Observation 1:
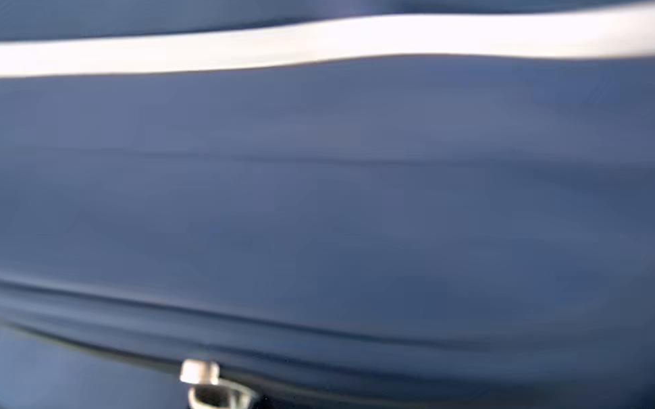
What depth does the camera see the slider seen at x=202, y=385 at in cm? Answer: 9.0cm.
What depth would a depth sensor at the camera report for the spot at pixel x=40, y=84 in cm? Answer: 9.2cm.
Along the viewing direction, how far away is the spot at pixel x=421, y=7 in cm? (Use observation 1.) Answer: 9.2cm.
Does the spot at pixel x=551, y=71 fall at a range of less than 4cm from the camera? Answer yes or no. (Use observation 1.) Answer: No.
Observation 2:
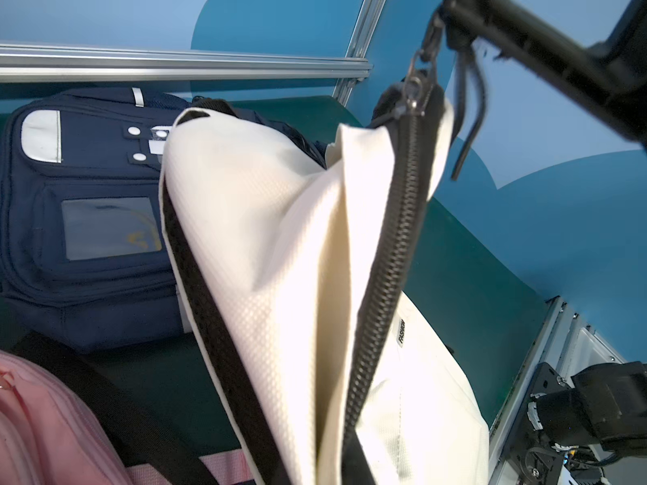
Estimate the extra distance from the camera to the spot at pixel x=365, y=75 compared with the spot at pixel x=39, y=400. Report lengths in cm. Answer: 49.1cm.
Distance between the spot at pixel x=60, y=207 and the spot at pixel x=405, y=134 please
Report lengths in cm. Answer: 33.6cm.
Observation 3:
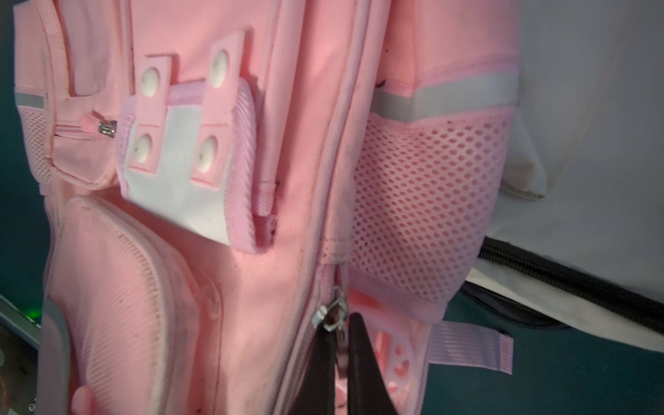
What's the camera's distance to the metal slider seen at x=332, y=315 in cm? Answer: 7.9cm.
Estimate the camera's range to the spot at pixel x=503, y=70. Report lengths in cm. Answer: 7.1cm.
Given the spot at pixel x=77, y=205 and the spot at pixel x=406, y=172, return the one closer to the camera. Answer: The spot at pixel x=406, y=172.
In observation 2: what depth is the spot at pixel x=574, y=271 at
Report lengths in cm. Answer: 53.4cm.
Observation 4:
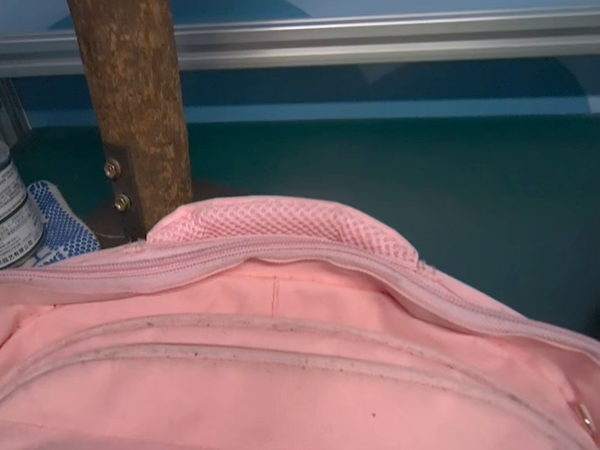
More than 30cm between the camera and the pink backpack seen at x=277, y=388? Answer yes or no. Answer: No.
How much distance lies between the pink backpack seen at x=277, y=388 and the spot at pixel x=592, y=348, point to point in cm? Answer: 11.9cm.
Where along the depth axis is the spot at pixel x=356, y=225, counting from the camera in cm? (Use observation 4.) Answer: 18.3cm.
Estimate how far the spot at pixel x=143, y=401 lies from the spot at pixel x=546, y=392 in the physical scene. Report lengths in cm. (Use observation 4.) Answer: 16.2cm.
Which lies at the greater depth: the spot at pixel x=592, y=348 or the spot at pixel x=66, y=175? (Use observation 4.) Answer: The spot at pixel x=66, y=175.
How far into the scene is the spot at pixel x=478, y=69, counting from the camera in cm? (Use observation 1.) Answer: 9.0cm.
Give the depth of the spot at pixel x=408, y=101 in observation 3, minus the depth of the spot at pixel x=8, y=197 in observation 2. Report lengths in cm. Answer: -17.0cm.
